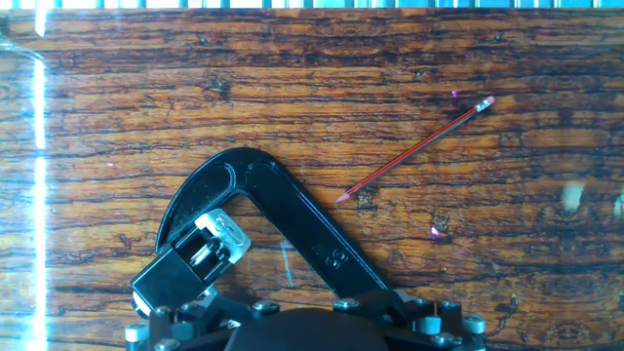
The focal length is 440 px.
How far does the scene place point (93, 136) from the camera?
0.423m

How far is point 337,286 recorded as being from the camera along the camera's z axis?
1.364ft

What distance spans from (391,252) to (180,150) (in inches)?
8.91

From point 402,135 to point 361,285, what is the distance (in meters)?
0.150

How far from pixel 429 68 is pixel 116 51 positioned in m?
0.302

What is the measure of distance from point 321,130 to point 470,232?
0.579ft

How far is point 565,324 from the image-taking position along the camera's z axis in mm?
433

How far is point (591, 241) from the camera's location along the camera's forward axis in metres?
0.433

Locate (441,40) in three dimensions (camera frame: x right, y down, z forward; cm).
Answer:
(12.3, -12.7, 43.0)

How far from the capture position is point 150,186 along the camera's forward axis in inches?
16.68

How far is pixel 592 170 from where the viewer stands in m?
0.434

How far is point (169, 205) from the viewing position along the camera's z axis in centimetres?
41.0

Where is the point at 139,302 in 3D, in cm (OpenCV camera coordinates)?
(-13.8, 10.3, 34.8)

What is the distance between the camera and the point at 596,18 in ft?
1.427

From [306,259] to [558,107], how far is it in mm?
286

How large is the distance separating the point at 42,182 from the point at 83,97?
9.0cm

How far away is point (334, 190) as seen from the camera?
0.428 metres

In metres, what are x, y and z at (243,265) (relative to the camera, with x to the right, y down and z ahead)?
(-0.069, 0.091, 0.426)
